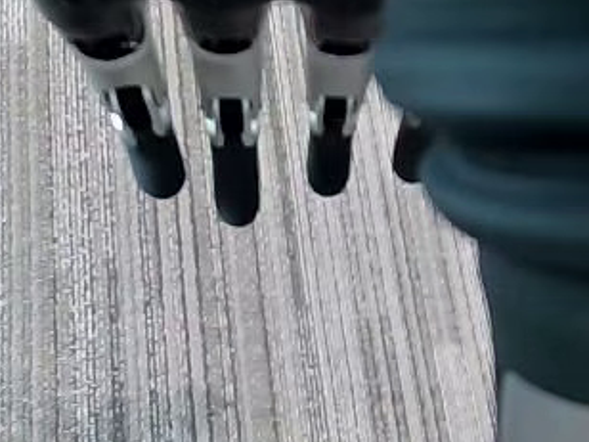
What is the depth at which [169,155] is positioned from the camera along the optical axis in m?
0.178

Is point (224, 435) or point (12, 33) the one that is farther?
point (12, 33)

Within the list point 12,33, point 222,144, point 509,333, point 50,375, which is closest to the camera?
point 509,333

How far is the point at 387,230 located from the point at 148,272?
0.192 meters

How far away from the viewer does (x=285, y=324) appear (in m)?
0.415

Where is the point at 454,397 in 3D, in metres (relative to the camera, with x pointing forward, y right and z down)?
(0.423, 0.121, 0.133)

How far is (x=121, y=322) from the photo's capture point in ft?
1.271

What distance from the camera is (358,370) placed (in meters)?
0.414

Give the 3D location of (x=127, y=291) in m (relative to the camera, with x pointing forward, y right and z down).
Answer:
(0.398, -0.115, 0.049)

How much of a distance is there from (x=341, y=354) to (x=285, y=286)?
6.6 centimetres

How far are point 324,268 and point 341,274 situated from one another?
0.047ft

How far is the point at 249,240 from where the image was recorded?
1.440 feet

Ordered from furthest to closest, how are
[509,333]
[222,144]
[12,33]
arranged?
[12,33]
[222,144]
[509,333]

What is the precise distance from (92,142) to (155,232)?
83 mm

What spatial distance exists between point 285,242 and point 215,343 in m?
0.097

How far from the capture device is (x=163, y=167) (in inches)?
7.08

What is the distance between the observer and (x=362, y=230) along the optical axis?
468mm

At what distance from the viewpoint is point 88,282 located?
395 mm

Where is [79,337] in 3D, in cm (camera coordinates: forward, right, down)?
(37.7, -14.2, 7.7)

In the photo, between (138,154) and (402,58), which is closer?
(402,58)

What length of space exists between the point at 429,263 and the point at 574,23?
436mm

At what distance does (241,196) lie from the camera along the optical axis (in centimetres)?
17.8

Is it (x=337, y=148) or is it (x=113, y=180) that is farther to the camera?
(x=113, y=180)
